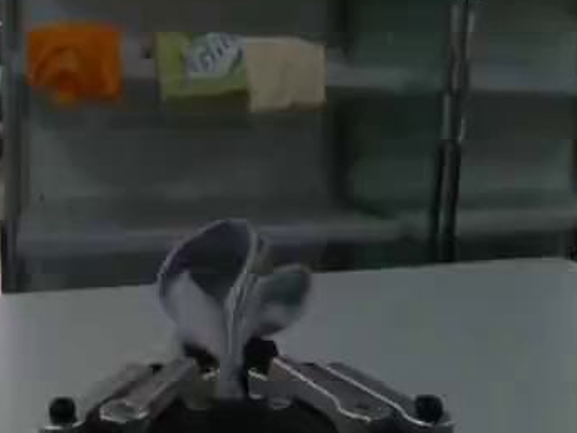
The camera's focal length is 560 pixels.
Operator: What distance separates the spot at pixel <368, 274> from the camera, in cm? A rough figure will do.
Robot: 74 centimeters.
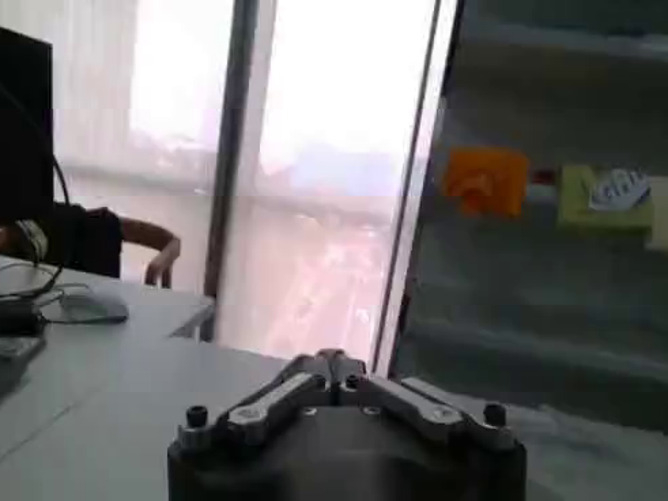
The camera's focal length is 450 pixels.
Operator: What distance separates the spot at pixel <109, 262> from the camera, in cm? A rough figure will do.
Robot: 158 centimeters.
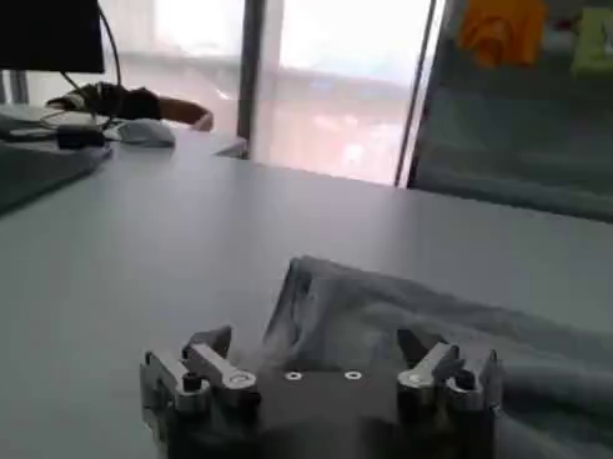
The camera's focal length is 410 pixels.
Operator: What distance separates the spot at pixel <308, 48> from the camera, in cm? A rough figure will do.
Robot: 168 centimeters.
